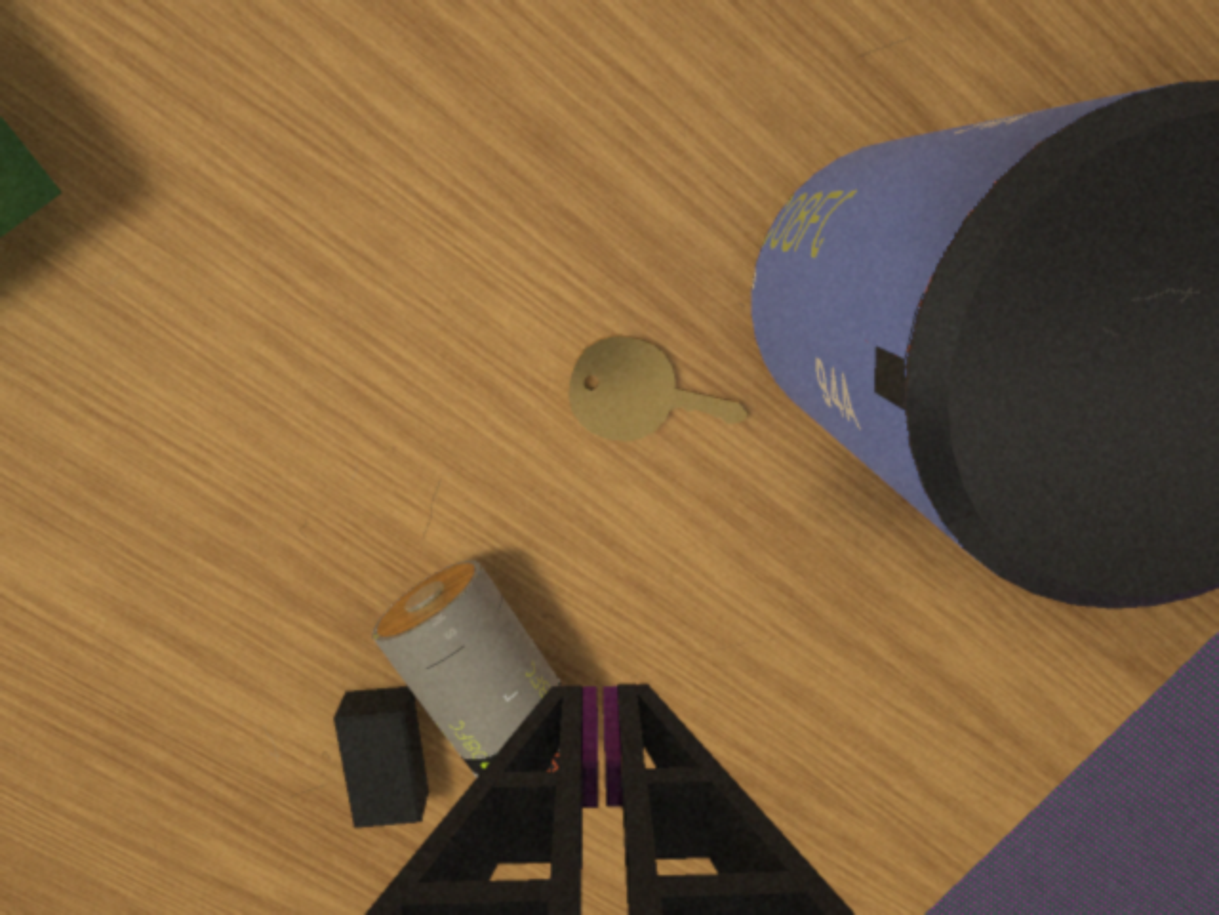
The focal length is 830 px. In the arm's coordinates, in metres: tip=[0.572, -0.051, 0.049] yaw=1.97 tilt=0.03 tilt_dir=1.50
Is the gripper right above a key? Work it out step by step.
Key: at (635, 389)
Going straight down, the gripper lands at: (584, 461)
Gap right in the picture ~ 0.014 m
Gap up in the picture ~ 0.020 m
Picture right, in the arm's axes = (cos(yaw), sin(yaw)) = (cos(1.97), sin(1.97)) = (-0.389, 0.921)
Picture up, in the arm's axes = (-sin(yaw), cos(yaw)) = (-0.921, -0.389)
Move = gap right * picture right + gap up * picture up = 0.014 * (-0.389, 0.921) + 0.020 * (-0.921, -0.389) = (-0.024, 0.005) m
New position = tip + move = (0.572, -0.051) + (-0.024, 0.005) = (0.548, -0.046) m
Length of the move = sqrt((-0.024)**2 + 0.005**2) = 0.025 m
Lined up (within 0.02 m)? 0.025 >= 0.02, so no
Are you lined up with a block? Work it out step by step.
Block: at (381, 755)
Going straight down, the gripper lands at: (584, 461)
Gap right in the picture ~ -0.059 m
Gap up in the picture ~ -0.080 m
Picture right, in the arm's axes = (cos(yaw), sin(yaw)) = (cos(1.97), sin(1.97)) = (-0.389, 0.921)
Picture up, in the arm's axes = (-sin(yaw), cos(yaw)) = (-0.921, -0.389)
Move = gap right * picture right + gap up * picture up = -0.059 * (-0.389, 0.921) + (-0.080) * (-0.921, -0.389) = (0.097, -0.023) m
New position = tip + move = (0.572, -0.051) + (0.097, -0.023) = (0.669, -0.074) m
Length of the move = sqrt(0.097**2 + (-0.023)**2) = 0.100 m
Lined up (within 0.02 m)? 0.100 >= 0.02, so no
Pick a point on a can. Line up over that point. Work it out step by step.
Can: at (1023, 336)
Going straight down, the gripper lands at: (584, 461)
Gap right in the picture ~ 0.057 m
Gap up in the picture ~ 0.049 m
Picture right, in the arm's axes = (cos(yaw), sin(yaw)) = (cos(1.97), sin(1.97)) = (-0.389, 0.921)
Picture up, in the arm's axes = (-sin(yaw), cos(yaw)) = (-0.921, -0.389)
Move = gap right * picture right + gap up * picture up = 0.057 * (-0.389, 0.921) + 0.049 * (-0.921, -0.389) = (-0.067, 0.033) m
New position = tip + move = (0.572, -0.051) + (-0.067, 0.033) = (0.505, -0.018) m
Length of the move = sqrt((-0.067)**2 + 0.033**2) = 0.075 m
Lined up already (within 0.02 m)? 0.075 >= 0.02, so no
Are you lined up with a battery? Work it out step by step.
Battery: at (465, 660)
Going straight down, the gripper lands at: (584, 461)
Gap right in the picture ~ -0.030 m
Gap up in the picture ~ -0.041 m
Picture right, in the arm's axes = (cos(yaw), sin(yaw)) = (cos(1.97), sin(1.97)) = (-0.389, 0.921)
Picture up, in the arm's axes = (-sin(yaw), cos(yaw)) = (-0.921, -0.389)
Move = gap right * picture right + gap up * picture up = -0.030 * (-0.389, 0.921) + (-0.041) * (-0.921, -0.389) = (0.049, -0.012) m
New position = tip + move = (0.572, -0.051) + (0.049, -0.012) = (0.621, -0.063) m
Length of the move = sqrt(0.049**2 + (-0.012)**2) = 0.050 m
Lined up (within 0.02 m)? 0.050 >= 0.02, so no
